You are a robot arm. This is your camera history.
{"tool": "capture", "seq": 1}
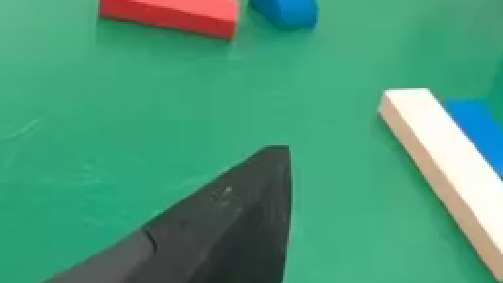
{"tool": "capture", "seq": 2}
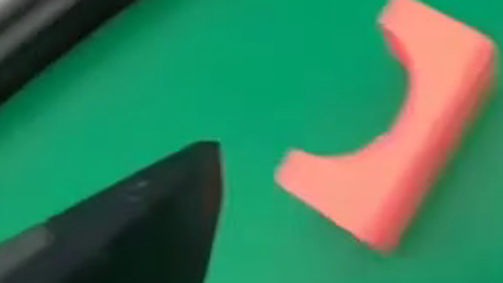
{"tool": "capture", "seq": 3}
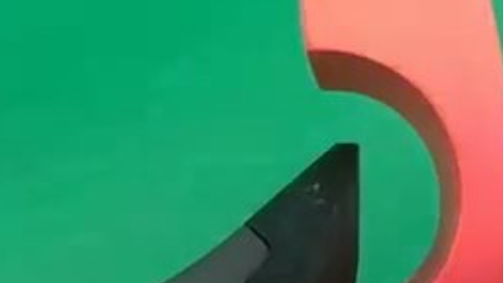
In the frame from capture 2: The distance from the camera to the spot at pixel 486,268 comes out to 7 inches.
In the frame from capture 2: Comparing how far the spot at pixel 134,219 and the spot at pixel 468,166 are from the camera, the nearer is the spot at pixel 134,219.
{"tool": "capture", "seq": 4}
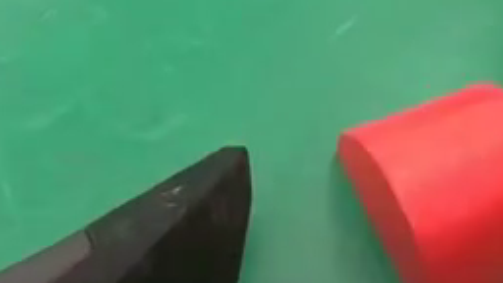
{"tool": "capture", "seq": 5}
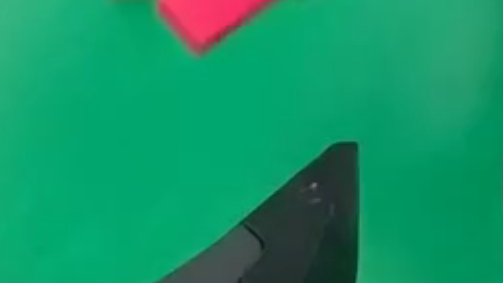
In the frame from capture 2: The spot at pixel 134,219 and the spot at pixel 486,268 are 5 inches apart.
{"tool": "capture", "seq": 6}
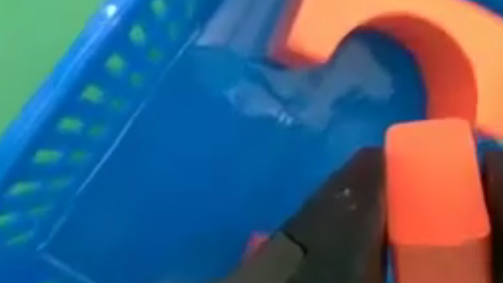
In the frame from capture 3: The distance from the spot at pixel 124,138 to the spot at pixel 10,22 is 2 inches.
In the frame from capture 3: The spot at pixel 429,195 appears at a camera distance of 8 inches.
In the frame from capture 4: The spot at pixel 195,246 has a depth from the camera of 3 inches.
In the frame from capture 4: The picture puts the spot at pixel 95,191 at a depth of 5 inches.
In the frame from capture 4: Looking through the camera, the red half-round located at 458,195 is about 4 inches away.
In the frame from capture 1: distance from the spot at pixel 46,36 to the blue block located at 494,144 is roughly 9 inches
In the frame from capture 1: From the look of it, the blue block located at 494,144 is 13 inches from the camera.
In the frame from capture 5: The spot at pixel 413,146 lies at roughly 13 inches from the camera.
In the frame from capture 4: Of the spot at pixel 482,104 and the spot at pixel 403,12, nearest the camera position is the spot at pixel 482,104.
